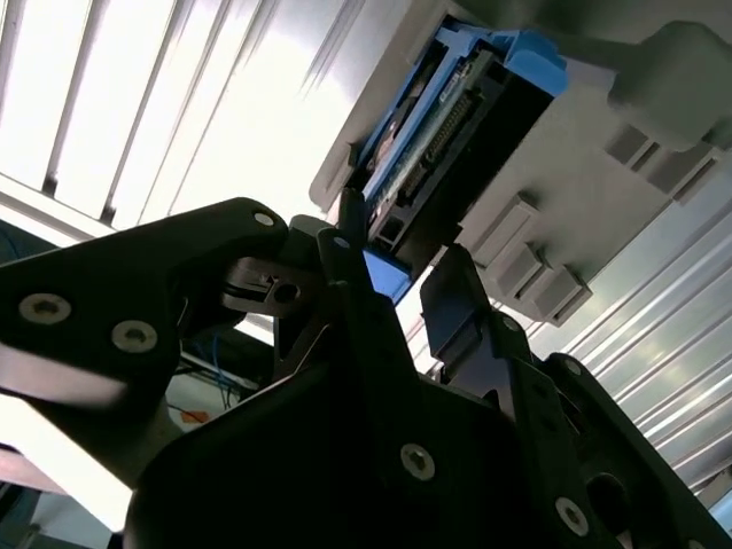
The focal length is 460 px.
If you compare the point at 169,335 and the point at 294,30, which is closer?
the point at 169,335

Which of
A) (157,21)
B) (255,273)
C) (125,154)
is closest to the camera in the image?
(255,273)

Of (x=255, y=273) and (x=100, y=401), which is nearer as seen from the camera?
(x=100, y=401)

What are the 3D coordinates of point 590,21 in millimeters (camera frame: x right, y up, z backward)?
(121, 137, -242)

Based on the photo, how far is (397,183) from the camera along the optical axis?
0.475 feet

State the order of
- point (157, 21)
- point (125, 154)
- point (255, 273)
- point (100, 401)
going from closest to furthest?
point (100, 401)
point (255, 273)
point (157, 21)
point (125, 154)

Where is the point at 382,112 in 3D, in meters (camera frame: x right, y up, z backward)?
(0.010, 0.096, -0.268)

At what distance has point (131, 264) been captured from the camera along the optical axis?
0.259 ft

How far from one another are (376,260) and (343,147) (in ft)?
0.495

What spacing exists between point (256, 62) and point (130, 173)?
0.115 metres

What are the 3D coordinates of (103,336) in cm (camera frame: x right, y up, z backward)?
(-3.8, -0.9, -6.5)

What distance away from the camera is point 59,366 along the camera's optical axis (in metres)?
0.060

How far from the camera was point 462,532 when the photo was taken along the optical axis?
65 mm

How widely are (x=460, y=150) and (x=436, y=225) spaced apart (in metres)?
0.025

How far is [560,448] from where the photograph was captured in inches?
3.22

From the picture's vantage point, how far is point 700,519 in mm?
87

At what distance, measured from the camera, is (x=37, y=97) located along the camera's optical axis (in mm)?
273

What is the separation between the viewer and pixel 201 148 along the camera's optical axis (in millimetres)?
290

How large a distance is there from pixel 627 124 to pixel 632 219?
68mm

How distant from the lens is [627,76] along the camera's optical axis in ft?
0.460

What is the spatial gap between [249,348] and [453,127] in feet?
3.998

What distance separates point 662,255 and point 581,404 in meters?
0.271

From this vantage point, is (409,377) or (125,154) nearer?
(409,377)
